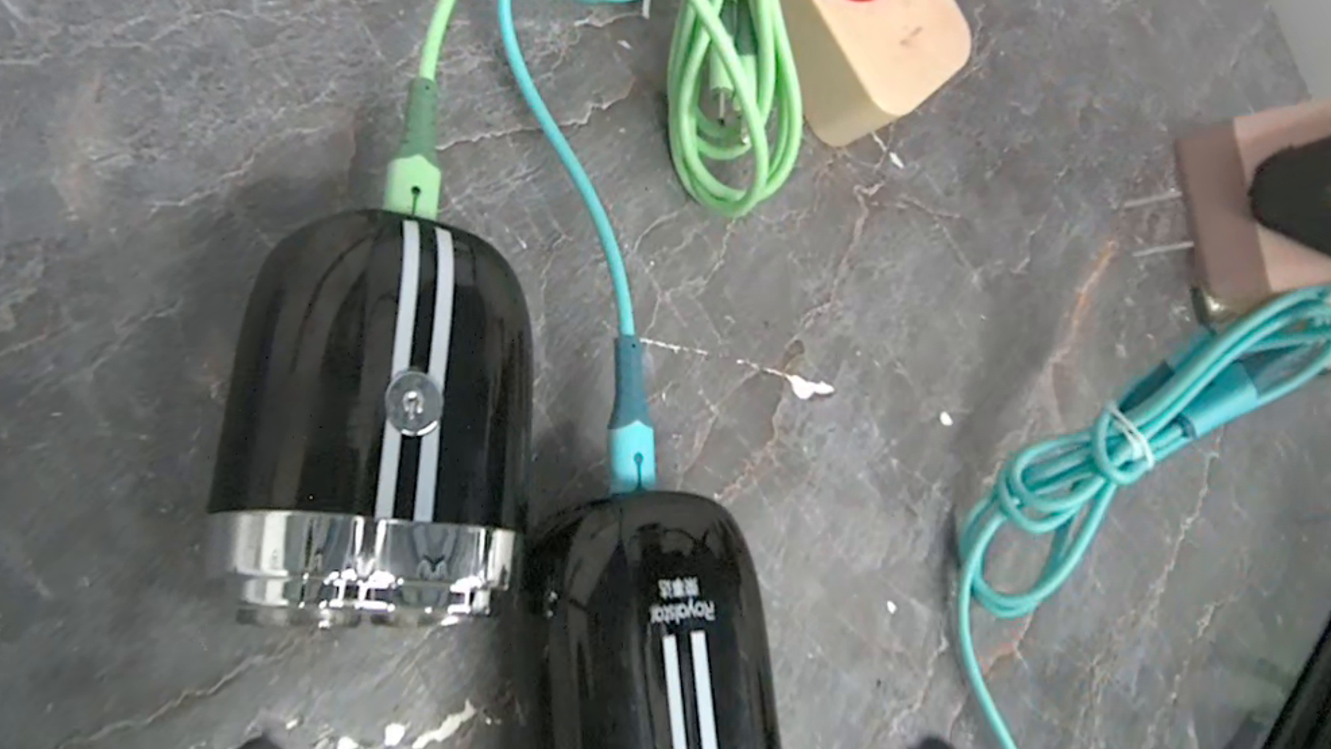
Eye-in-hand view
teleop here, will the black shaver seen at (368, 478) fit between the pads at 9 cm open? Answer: Yes.
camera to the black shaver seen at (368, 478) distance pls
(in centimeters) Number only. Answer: 15.0
